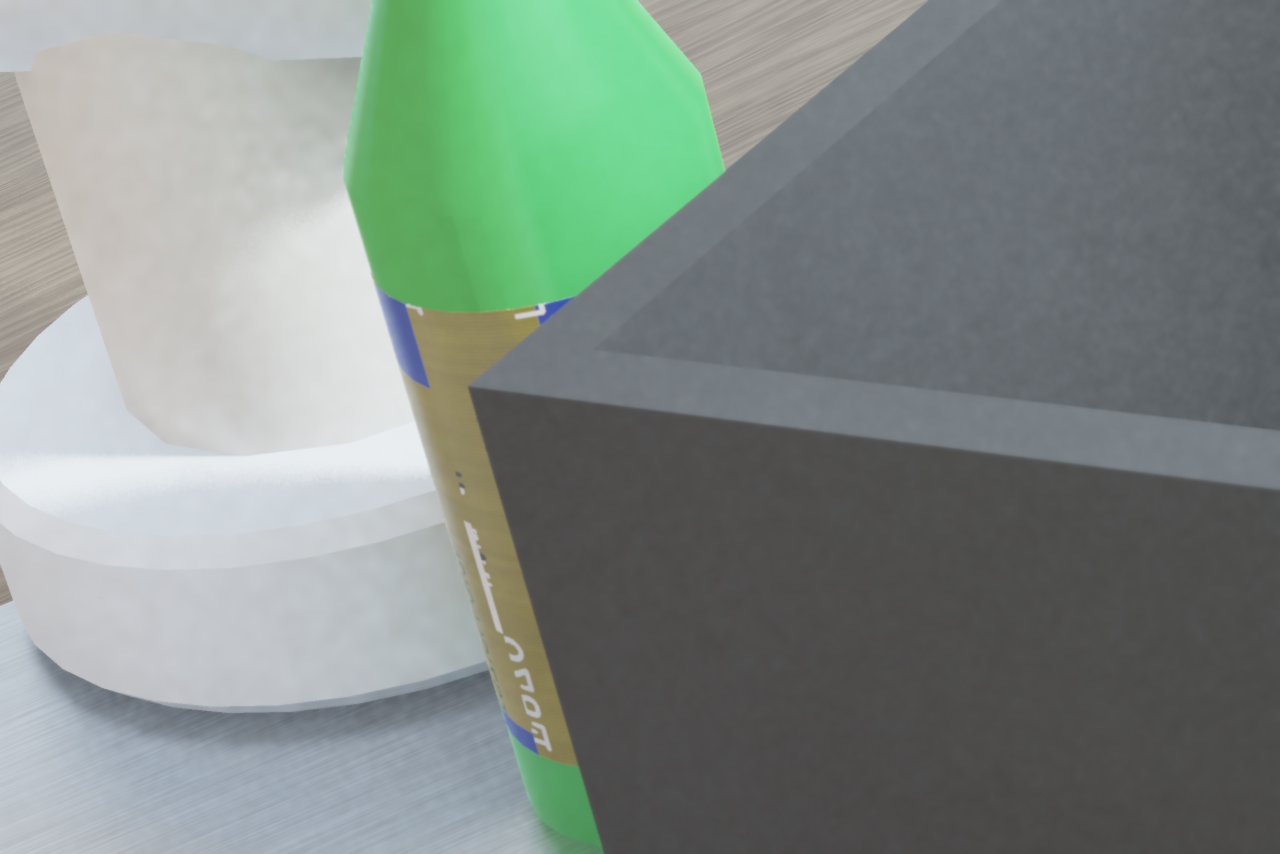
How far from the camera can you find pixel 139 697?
0.746m

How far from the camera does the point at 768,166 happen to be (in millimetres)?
590

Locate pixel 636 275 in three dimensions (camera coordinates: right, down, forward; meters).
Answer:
(0.000, -0.020, 0.570)

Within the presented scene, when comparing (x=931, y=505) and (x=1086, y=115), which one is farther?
(x=1086, y=115)

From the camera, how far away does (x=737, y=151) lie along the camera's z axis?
2.940 ft

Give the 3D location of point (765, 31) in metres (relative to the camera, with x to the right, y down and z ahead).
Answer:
(0.027, -0.085, 0.947)

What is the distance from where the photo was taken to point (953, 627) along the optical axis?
525 mm

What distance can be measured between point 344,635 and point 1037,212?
0.503 feet

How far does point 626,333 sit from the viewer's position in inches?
22.03

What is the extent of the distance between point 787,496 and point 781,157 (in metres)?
0.076

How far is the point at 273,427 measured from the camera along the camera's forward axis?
2.431 feet

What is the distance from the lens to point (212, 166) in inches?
28.26

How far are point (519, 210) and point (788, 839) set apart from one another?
0.109 metres

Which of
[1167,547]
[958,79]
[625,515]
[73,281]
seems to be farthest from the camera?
[73,281]

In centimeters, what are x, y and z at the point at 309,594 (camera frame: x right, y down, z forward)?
(-5.4, 2.7, 72.0)

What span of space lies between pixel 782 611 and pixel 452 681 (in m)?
0.199

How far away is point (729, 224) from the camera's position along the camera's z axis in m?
0.577

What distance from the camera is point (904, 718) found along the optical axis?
1.766ft

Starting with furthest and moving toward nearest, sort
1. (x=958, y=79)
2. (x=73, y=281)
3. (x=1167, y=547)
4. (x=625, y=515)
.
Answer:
(x=73, y=281), (x=958, y=79), (x=625, y=515), (x=1167, y=547)

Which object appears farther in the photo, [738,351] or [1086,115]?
[1086,115]

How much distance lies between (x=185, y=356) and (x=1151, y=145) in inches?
6.96

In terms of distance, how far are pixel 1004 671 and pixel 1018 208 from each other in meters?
0.122
